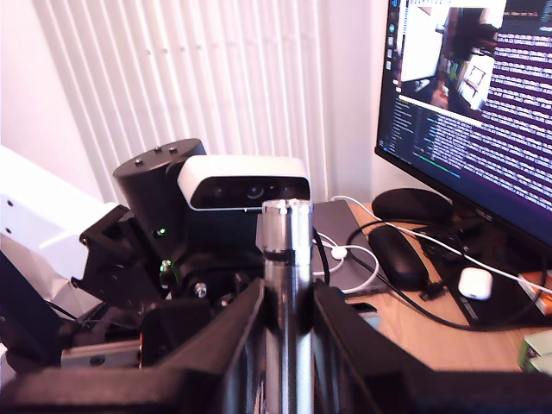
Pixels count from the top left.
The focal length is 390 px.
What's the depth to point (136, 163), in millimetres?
239 millimetres, roughly.

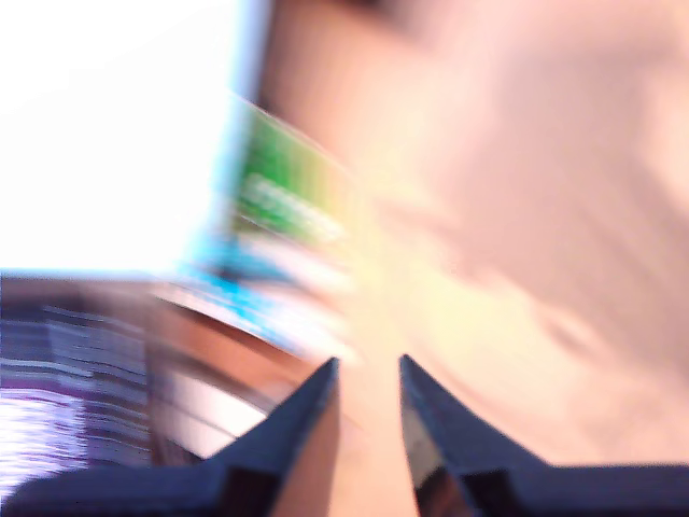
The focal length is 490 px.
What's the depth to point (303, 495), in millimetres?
89 millimetres, roughly.

